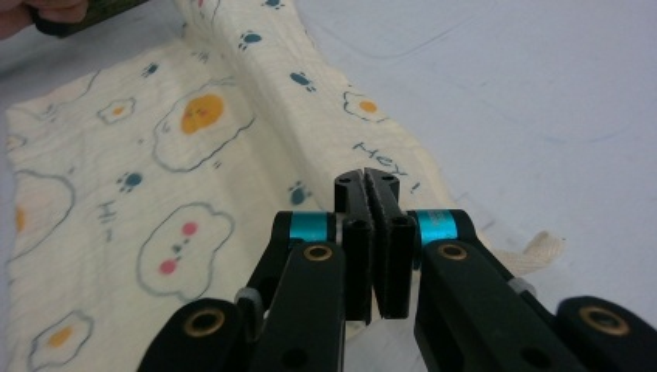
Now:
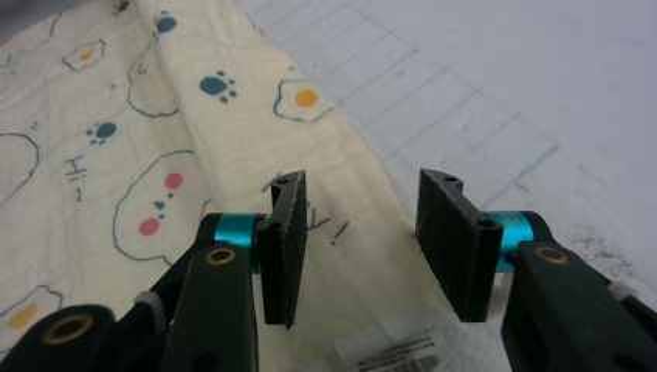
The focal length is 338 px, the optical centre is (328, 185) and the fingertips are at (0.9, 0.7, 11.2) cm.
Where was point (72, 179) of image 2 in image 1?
[103, 221]
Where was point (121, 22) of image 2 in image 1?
[149, 84]
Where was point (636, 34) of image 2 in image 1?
[558, 136]
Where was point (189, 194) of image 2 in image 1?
[202, 241]
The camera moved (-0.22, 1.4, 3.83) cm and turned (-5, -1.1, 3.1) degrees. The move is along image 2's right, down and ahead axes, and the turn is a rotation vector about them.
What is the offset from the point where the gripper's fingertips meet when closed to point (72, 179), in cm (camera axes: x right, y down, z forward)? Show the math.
Same point in image 1: (103, 221)
Lens distortion: small
Without the rotation = (103, 221) rotated by (5, 1.1, -3.1) degrees = (115, 203)
Parallax in x = 115 - 72 = 43 px
Pixels from centre = 115 - 328 = -213 px
Depth = (focal length · move right - pixels from centre · move ahead) / parallax = (338 · (-0.22) - (-213) · 3.83) / 43 = (-74.36 - (-815.79)) / 43 = 741.43 / 43 = 17.2 cm
Right of the camera = (x - centre x) · depth / focal length = (72 - 328) · 17.2 / 338 = -13.0 cm
Down from the camera = (y - centre y) · depth / focal length = (179 - 185) · 17.2 / 338 = -0.3 cm
From the fingertips = (right, down, depth) - fingertips = (-13.0, -0.3, 17.2) - (0.9, 0.7, 11.2) = (-13.9, -1.0, 6.0) cm
Between the fingers? no
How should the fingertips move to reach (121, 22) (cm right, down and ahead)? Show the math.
Same point in image 1: (149, 84)
Lens distortion: small
Without the rotation = (149, 84) rotated by (5, 1.1, -3.1) degrees = (146, 62)
Parallax in y = 62 - 22 = 40 px
Pixels from centre = 62 - 185 = -123 px
Depth = (focal length · move down - pixels from centre · move ahead) / parallax = (338 · 1.4 - (-123) · 3.83) / 40 = (473.2 - (-471.09)) / 40 = 944.29 / 40 = 23.6 cm
Right of the camera ≈ -14.6 cm
Down from the camera ≈ -11.5 cm
From the fingertips = (right, down, depth) - fingertips = (-14.6, -11.5, 23.6) - (0.9, 0.7, 11.2) = (-15.5, -12.2, 12.4) cm
Between the fingers? no
